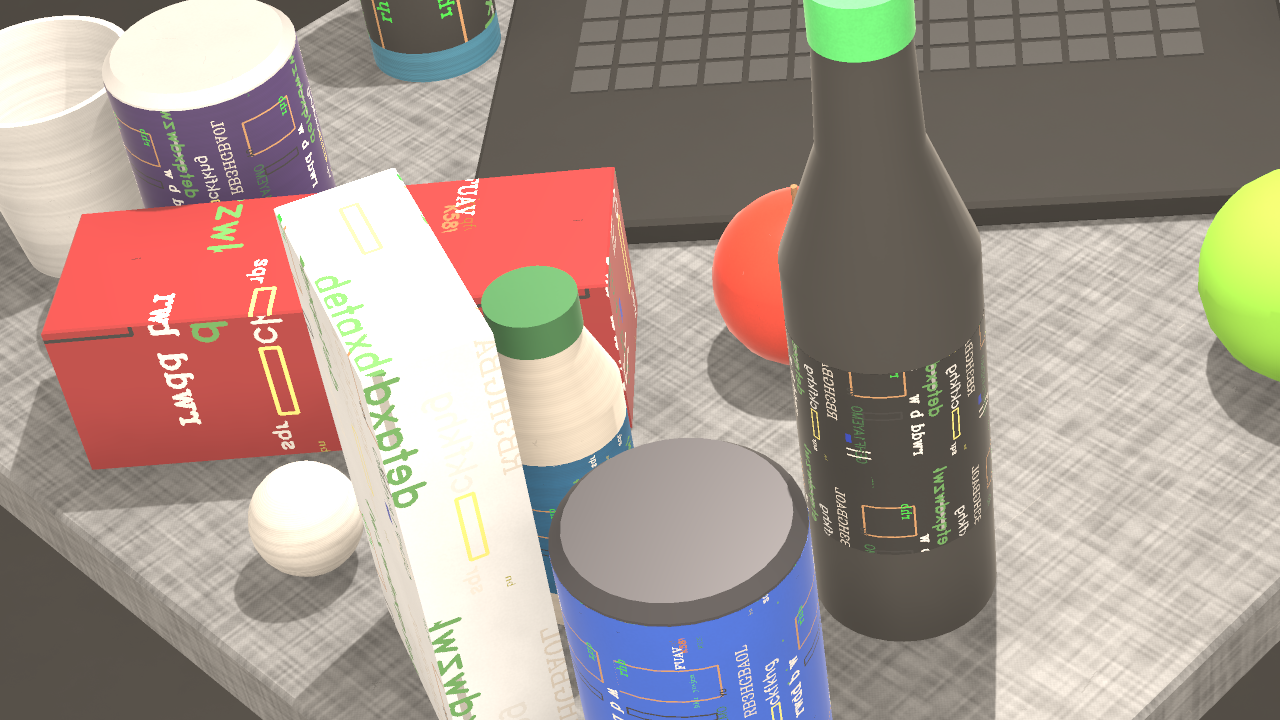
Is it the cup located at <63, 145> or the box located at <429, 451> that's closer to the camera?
the box
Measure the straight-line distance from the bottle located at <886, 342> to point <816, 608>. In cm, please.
7.9 cm
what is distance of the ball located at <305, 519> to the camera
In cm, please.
80.5 cm
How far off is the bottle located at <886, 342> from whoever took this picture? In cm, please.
69.1 cm
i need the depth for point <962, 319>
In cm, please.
69.8 cm
